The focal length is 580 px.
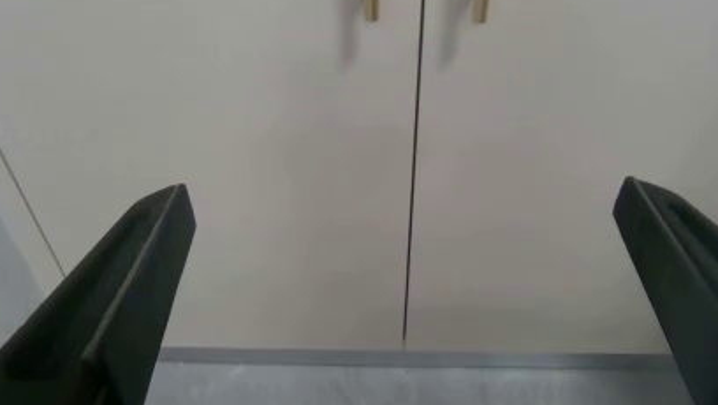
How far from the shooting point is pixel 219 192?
1.770 ft

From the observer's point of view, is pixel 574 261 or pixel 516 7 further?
pixel 574 261

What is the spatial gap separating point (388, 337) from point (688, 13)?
451 millimetres

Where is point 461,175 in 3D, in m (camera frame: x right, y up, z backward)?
(0.093, 0.025, -0.518)

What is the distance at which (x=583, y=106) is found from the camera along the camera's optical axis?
0.471 meters

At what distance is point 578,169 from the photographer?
20.20 inches

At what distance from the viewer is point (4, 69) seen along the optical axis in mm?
464

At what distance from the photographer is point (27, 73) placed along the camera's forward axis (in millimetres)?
465

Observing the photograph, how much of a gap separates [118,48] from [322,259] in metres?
0.273

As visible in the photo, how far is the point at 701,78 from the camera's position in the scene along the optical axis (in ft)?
1.485

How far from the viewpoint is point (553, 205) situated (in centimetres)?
54.0

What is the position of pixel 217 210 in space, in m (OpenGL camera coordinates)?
(-0.136, -0.007, -0.555)

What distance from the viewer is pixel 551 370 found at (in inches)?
31.92

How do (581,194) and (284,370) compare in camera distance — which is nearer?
(581,194)

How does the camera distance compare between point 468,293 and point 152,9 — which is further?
point 468,293

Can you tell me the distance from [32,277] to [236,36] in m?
0.410

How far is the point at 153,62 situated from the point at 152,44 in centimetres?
1.5
